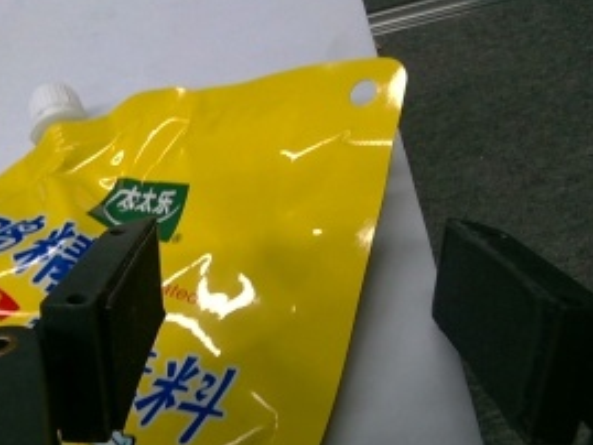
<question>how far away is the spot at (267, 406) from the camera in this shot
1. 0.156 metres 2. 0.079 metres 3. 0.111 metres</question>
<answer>3.</answer>
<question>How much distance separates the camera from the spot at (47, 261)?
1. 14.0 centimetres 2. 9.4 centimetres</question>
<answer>1.</answer>
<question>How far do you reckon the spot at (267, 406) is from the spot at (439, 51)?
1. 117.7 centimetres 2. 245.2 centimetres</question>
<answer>1.</answer>
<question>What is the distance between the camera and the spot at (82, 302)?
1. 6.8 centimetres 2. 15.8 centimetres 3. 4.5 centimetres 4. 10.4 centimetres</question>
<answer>1.</answer>
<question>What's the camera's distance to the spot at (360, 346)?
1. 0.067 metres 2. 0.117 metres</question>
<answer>2.</answer>
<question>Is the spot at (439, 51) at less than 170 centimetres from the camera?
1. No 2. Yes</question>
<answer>2.</answer>
